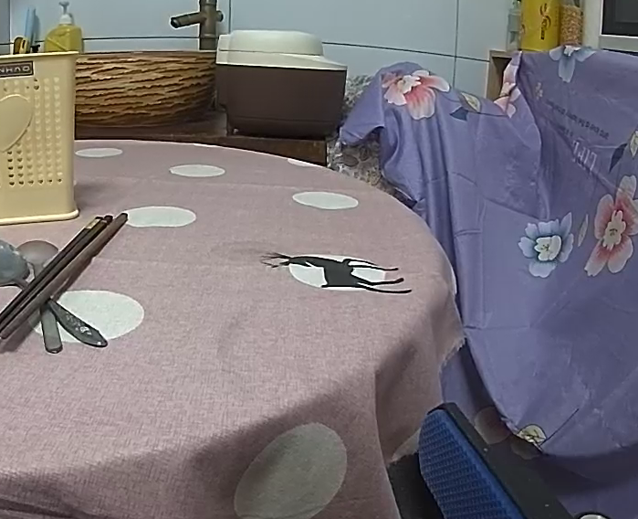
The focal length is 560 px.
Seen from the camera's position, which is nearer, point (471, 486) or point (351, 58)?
point (471, 486)

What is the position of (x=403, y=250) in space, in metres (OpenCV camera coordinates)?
(0.074, -0.007, 0.487)

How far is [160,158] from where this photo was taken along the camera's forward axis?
76.8 cm

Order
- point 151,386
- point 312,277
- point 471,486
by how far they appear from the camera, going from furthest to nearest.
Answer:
point 312,277 > point 151,386 > point 471,486

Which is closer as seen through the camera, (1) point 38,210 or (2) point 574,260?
(1) point 38,210

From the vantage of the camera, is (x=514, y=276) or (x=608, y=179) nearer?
(x=608, y=179)

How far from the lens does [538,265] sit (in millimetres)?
996

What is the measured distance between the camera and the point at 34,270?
362mm

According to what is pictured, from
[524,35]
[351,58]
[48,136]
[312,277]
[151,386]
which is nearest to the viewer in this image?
[151,386]

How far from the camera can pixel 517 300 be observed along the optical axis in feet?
3.160

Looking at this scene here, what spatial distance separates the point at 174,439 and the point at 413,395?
0.175 metres

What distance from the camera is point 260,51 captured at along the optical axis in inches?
35.70

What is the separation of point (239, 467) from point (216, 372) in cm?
5.4

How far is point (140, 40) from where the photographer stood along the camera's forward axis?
1318mm

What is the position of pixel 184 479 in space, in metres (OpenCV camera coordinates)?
(-0.055, 0.095, 0.225)

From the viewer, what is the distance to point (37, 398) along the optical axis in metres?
0.239

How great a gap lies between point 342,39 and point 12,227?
1.125m

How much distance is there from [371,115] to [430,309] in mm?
647

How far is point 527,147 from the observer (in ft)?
3.434

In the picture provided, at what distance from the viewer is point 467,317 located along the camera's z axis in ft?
3.101

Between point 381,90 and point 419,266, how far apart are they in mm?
621

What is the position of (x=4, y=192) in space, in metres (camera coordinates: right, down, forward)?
(-0.284, -0.062, 0.451)

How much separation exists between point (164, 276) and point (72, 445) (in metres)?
0.189
